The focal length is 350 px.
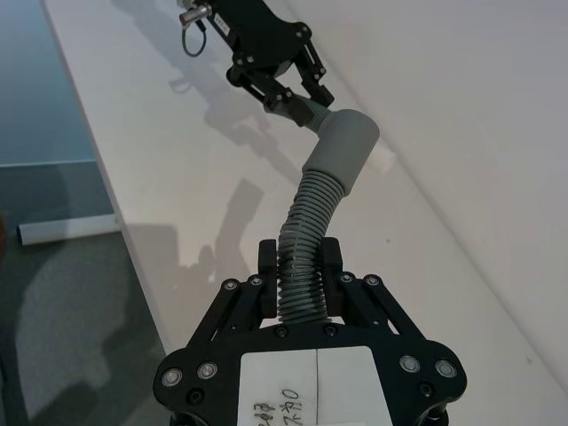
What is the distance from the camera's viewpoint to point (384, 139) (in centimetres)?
61.9

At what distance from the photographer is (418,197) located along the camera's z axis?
568 millimetres

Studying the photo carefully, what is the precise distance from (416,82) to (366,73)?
0.10 m

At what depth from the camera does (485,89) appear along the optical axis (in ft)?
1.58

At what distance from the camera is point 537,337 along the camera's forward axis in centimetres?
48.2

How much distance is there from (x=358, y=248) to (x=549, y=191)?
263 millimetres

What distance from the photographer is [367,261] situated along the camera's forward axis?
1.443 feet

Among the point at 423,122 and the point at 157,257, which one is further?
the point at 423,122

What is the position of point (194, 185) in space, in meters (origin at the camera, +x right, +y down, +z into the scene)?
(-0.102, -0.030, 0.393)

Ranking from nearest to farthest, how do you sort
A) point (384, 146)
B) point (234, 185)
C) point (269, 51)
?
point (269, 51) < point (234, 185) < point (384, 146)

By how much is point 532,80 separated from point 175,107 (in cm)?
45.6

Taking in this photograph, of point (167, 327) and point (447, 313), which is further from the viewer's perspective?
point (447, 313)

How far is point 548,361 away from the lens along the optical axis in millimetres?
475

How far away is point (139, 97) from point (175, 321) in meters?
0.28

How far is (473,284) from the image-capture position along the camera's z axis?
0.51 meters

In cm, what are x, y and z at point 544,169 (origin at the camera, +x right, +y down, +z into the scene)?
(33.9, -5.8, 45.2)

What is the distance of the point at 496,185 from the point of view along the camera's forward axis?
499mm

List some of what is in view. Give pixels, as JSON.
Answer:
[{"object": "grey floor", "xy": [62, 293]}]
